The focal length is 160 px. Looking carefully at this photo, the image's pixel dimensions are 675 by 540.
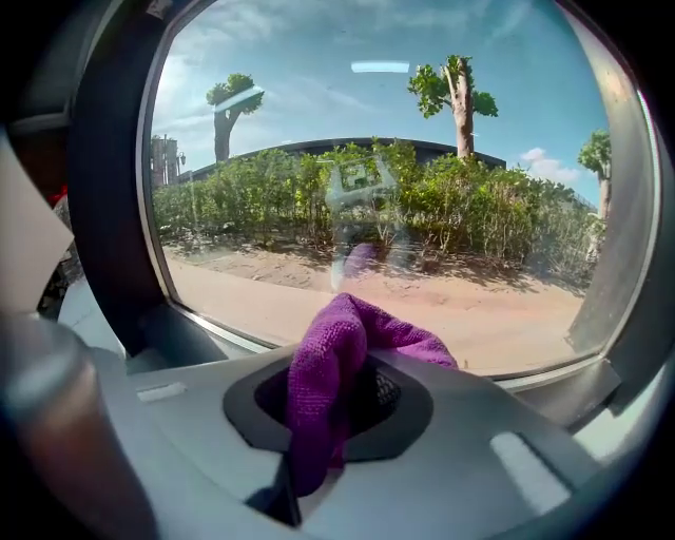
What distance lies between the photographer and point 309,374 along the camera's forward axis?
60mm

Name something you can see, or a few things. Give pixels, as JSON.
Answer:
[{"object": "big window", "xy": [369, 158]}, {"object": "hedge", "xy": [454, 201]}]

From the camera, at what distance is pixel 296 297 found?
1.487 feet

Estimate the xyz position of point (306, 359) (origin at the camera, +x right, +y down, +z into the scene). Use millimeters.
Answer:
(-13, 42, 65)

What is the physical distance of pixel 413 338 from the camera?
8.7 centimetres

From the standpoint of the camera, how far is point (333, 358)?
6.6cm

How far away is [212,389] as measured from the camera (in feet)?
0.123

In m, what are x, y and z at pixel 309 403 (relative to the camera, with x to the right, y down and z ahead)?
(-0.011, 0.059, 0.055)

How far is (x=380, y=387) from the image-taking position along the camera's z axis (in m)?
0.062

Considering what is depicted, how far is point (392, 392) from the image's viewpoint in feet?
0.176

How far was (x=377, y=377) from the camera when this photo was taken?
65 mm
